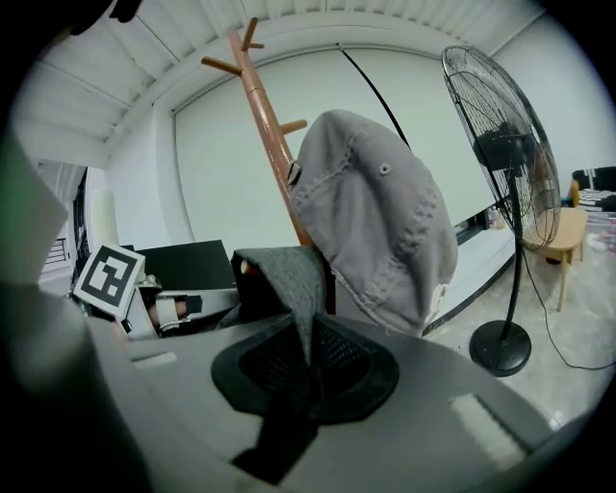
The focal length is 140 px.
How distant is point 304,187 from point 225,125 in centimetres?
133.0

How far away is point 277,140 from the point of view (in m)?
0.17

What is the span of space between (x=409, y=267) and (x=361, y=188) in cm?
6.1

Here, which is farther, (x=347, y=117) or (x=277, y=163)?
(x=277, y=163)

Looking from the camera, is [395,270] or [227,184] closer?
[395,270]

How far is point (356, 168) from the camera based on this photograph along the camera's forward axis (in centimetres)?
9.3

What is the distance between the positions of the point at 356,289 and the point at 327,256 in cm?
3.7

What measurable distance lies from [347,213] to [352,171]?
0.03 meters

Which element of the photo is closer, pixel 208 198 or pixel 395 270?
pixel 395 270

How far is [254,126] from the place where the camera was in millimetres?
858

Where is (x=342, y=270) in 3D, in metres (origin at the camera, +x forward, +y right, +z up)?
(0.106, 0.024, -0.021)

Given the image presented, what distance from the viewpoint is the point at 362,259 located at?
9.5 centimetres

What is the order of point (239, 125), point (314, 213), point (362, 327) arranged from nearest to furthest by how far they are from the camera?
1. point (362, 327)
2. point (314, 213)
3. point (239, 125)

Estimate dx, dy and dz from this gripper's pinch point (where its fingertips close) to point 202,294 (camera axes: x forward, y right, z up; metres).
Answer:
(0.025, -0.110, -0.004)

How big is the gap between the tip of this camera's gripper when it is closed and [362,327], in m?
0.05

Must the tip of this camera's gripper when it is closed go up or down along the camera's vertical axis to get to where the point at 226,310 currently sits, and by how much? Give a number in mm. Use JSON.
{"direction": "down", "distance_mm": 26}

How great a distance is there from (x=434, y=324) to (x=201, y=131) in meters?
2.29

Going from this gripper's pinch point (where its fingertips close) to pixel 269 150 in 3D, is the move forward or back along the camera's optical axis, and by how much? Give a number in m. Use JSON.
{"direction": "forward", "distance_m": 0.067}

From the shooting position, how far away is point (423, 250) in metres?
0.07

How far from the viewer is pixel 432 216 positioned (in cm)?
6.9

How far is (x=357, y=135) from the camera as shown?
8.8 cm

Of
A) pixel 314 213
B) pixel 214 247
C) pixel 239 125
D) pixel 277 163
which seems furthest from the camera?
pixel 239 125

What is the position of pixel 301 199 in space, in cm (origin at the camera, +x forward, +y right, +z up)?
(10.7, -0.6, 3.2)

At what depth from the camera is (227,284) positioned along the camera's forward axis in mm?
391

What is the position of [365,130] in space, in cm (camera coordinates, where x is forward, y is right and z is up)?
(8.5, 3.9, 8.0)

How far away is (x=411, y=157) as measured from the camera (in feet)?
0.25

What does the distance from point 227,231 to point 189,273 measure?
0.76 m
